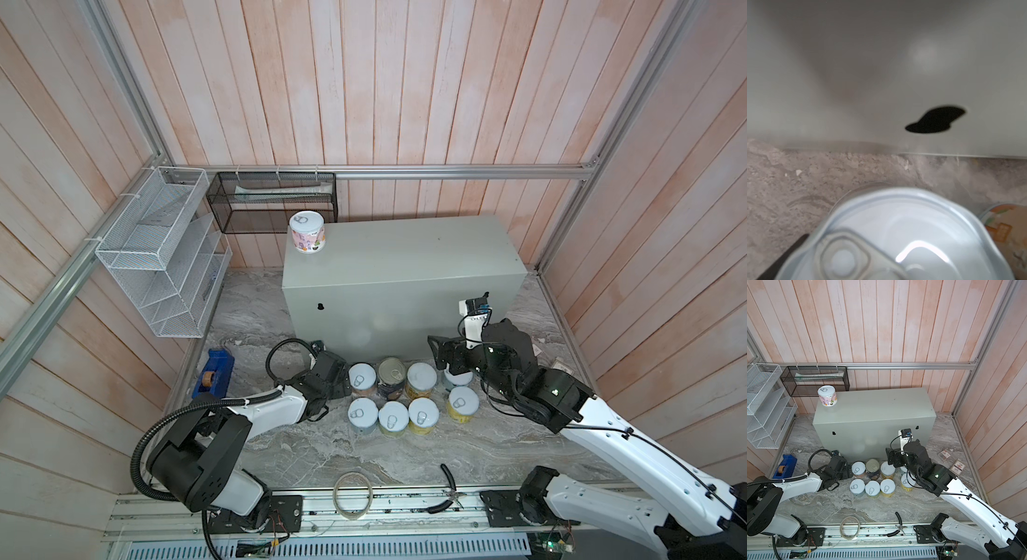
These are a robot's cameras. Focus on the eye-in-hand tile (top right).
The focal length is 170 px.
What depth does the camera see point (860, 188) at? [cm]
Approx. 10.9 cm
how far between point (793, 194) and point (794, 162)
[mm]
Approx. 19 mm
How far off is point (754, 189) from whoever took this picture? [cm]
Approx. 10.0 cm
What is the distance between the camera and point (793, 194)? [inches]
Approx. 4.0 in
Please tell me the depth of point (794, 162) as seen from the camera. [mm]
Approx. 107 mm
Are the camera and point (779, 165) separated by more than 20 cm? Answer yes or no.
No
